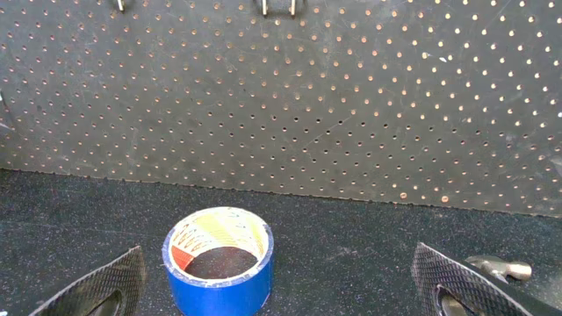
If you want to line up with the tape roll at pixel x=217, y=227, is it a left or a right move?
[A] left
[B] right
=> A
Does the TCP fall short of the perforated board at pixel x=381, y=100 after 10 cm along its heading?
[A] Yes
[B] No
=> A
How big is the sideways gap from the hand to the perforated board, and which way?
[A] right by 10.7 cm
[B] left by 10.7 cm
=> A
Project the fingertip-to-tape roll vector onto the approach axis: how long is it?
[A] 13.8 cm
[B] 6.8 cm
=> A
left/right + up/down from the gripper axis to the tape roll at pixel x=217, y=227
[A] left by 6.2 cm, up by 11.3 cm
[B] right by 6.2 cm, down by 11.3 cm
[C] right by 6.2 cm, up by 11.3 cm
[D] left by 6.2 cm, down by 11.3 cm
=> D
